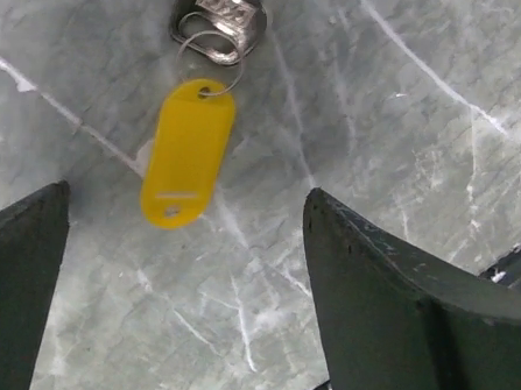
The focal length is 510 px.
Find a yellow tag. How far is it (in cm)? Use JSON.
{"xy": [197, 115], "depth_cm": 14.1}
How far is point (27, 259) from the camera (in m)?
0.12
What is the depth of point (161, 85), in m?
0.14
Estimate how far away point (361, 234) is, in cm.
10.3
